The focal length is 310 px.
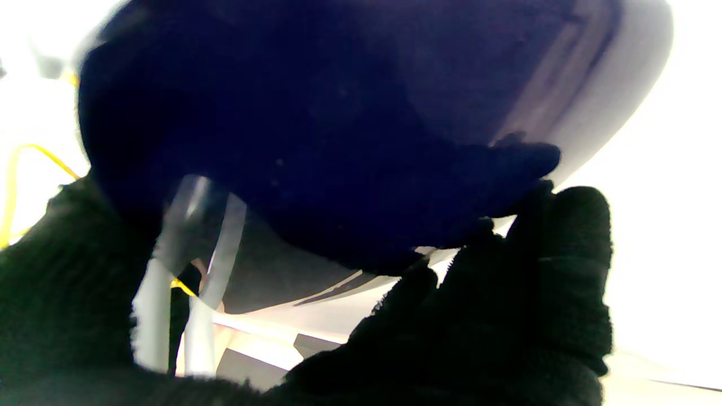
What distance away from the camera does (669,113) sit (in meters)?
0.101

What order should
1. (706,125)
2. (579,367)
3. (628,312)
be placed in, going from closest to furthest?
1. (579,367)
2. (706,125)
3. (628,312)

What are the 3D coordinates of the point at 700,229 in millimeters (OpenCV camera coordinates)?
(153, 11, 135)

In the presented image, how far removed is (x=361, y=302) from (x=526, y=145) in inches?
10.21

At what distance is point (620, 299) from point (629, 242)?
6.8 cm

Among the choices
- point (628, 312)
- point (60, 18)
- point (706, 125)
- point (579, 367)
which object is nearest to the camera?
point (579, 367)

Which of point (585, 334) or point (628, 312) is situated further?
point (628, 312)

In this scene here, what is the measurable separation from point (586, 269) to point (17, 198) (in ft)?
1.755

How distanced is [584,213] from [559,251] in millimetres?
17

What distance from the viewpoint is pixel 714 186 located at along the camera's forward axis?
0.384 feet

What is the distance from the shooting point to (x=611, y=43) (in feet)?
0.300

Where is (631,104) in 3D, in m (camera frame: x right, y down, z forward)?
(0.094, -0.035, 0.105)

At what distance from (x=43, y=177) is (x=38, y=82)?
0.163 meters

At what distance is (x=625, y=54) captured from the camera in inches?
3.79

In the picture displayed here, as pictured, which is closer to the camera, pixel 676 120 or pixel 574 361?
pixel 574 361

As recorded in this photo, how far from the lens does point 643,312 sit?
20.1 cm

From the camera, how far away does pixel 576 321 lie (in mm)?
83

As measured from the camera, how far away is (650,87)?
3.86 inches

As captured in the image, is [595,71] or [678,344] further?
[678,344]

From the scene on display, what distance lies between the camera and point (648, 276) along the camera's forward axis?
6.71 inches

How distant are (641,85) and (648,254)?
10.3 centimetres

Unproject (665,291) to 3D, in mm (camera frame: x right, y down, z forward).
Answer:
(180, 51, 178)

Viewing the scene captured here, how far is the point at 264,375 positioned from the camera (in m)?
0.553
